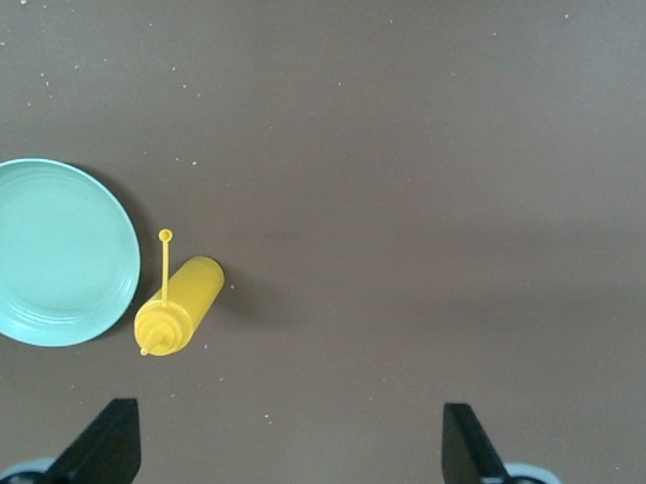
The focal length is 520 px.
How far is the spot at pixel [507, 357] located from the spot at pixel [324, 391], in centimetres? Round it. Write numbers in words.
twenty-one centimetres
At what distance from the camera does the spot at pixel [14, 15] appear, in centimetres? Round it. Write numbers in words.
fifty centimetres
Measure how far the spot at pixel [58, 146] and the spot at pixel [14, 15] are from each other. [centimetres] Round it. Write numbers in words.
thirteen centimetres
